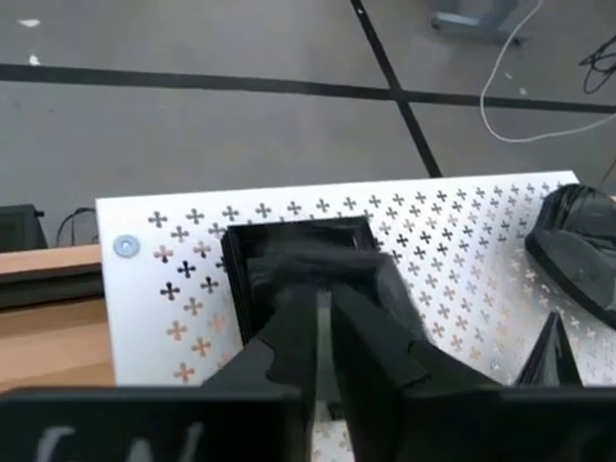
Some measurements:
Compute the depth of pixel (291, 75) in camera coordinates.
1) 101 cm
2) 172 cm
2)
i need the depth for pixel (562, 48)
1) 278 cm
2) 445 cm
1)
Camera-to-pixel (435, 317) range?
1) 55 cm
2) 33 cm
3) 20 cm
3)
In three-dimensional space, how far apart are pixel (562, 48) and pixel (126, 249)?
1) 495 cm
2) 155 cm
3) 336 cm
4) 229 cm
3)
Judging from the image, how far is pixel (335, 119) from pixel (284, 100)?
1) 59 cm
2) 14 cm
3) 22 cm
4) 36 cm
3)
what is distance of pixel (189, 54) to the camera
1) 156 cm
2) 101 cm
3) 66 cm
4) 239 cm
1)
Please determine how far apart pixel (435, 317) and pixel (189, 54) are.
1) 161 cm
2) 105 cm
1)
